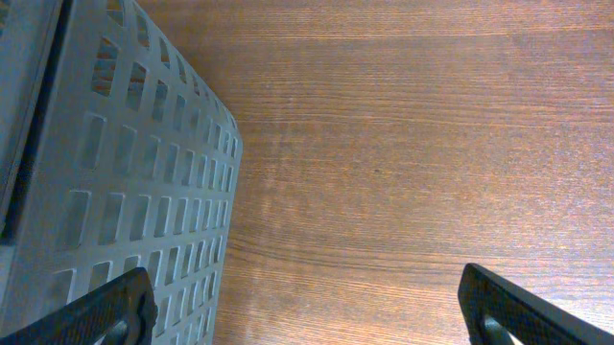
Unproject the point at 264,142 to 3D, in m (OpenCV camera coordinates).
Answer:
(-0.054, -0.038, 0.381)

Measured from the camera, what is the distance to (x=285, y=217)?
1.192 feet

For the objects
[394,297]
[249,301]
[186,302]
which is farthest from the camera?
[249,301]

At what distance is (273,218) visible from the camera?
1.200 ft

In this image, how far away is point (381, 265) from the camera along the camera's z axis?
33.6cm

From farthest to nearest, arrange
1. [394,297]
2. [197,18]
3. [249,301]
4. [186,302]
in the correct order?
[197,18] > [249,301] > [394,297] > [186,302]

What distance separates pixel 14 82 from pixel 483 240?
1.209 ft

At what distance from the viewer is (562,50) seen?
33.1 cm

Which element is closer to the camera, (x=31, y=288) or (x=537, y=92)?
(x=31, y=288)

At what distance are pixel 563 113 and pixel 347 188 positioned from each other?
23.8 cm

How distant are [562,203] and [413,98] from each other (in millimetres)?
184

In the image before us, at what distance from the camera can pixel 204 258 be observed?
0.987 ft

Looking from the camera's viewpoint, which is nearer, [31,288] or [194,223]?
[31,288]

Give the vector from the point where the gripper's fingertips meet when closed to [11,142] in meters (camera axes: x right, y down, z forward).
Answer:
(-0.105, -0.045, 0.014)

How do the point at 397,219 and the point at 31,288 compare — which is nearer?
the point at 31,288

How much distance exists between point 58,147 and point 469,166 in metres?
0.344

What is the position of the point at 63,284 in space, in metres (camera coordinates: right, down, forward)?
(-0.109, 0.049, 0.137)

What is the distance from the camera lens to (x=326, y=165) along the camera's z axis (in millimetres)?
363

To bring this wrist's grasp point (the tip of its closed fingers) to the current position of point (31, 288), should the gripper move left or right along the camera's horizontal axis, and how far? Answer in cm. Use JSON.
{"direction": "left", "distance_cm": 10.9}

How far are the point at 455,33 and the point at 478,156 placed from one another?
147mm

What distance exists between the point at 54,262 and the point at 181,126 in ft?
0.398

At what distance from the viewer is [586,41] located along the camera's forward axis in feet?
1.075

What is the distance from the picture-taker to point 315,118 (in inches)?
14.72

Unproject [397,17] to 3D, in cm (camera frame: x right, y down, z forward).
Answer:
(10.7, -18.7, 37.2)

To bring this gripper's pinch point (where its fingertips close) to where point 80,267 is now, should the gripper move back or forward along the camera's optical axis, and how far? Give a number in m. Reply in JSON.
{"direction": "forward", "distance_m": 0.050}

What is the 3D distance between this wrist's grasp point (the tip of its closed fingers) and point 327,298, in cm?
26.8

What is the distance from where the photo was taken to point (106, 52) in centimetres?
14.8
